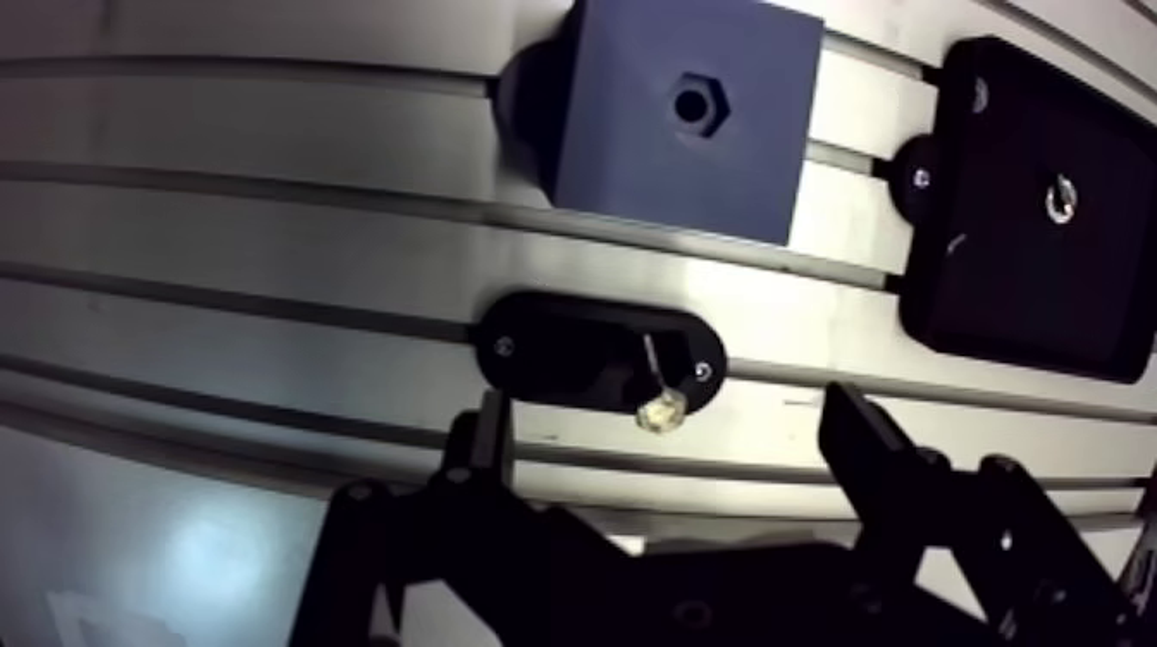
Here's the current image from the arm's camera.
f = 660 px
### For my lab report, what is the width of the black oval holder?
45 mm

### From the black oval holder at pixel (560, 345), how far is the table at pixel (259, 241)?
132 mm

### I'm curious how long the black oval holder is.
105 mm

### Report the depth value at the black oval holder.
264 mm

